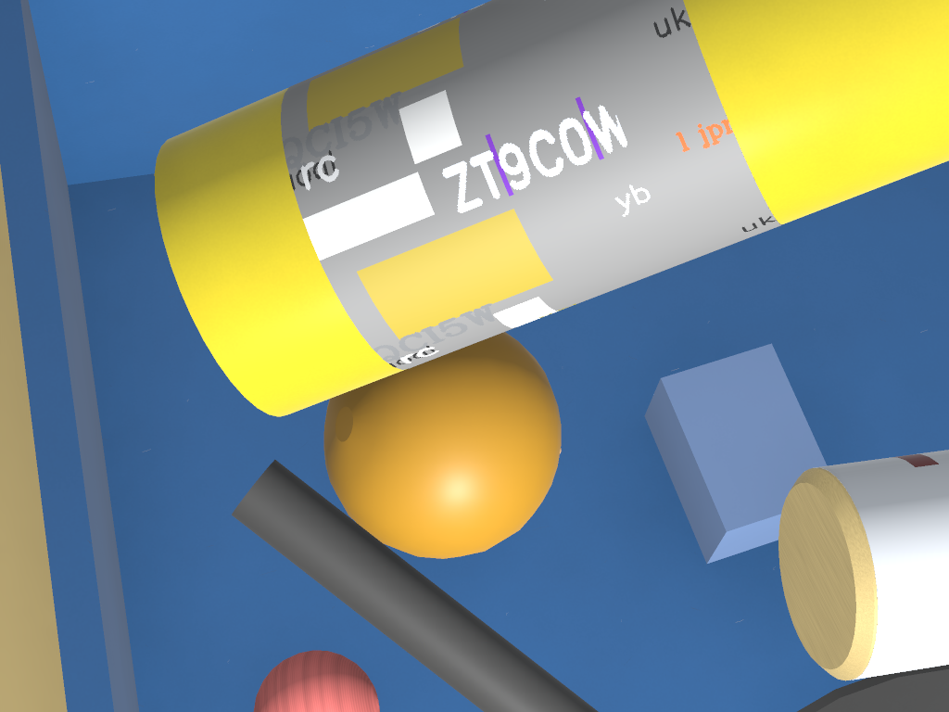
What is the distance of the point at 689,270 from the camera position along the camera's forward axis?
738mm

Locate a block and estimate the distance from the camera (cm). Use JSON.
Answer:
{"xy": [732, 448], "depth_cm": 67.4}

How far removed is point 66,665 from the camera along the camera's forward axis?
492 mm

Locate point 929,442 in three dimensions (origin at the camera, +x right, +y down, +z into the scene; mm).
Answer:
(161, 31, 718)

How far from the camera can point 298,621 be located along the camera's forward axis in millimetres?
673

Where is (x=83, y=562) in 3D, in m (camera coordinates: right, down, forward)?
(-0.097, 0.051, 0.503)

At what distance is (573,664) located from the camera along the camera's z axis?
675 mm

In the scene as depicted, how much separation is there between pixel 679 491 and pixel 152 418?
7.23 inches

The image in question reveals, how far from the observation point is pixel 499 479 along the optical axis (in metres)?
0.602

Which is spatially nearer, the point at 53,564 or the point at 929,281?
the point at 53,564

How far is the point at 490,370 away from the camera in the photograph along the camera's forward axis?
60.4 centimetres

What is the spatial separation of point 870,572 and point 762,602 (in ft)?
0.323

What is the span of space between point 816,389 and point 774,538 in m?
0.061

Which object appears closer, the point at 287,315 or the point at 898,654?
the point at 287,315

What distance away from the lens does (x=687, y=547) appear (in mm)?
695

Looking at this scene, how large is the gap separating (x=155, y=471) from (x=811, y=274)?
0.248m

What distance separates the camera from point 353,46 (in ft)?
2.241

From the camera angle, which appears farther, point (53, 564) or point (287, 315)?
point (287, 315)
